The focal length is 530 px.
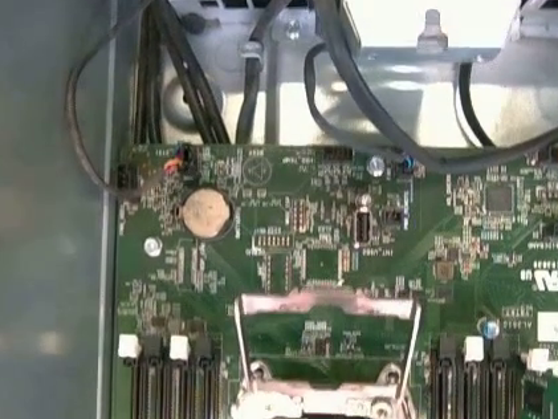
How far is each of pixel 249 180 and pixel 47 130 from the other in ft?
0.27

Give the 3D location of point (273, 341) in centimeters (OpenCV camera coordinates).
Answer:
(-0.2, 5.5, 21.9)

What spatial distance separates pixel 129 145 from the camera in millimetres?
234

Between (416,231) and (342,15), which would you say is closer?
(342,15)

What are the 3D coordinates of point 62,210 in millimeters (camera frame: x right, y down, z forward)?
(-76, 0, 190)

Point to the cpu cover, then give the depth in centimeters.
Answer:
(326, 304), 21.8 centimeters

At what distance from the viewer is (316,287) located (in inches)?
8.62

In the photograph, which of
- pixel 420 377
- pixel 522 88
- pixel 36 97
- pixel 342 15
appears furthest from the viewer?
pixel 522 88

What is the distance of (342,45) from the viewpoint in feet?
0.52

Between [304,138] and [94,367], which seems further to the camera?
[304,138]

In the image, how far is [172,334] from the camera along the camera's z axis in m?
0.22

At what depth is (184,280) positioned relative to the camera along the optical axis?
22.5 centimetres

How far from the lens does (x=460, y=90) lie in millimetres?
229

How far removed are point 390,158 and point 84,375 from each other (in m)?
0.15

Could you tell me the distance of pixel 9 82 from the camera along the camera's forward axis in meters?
0.16

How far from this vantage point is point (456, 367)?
206mm

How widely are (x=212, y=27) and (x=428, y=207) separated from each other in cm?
13.1

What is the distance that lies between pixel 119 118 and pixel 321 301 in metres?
0.12
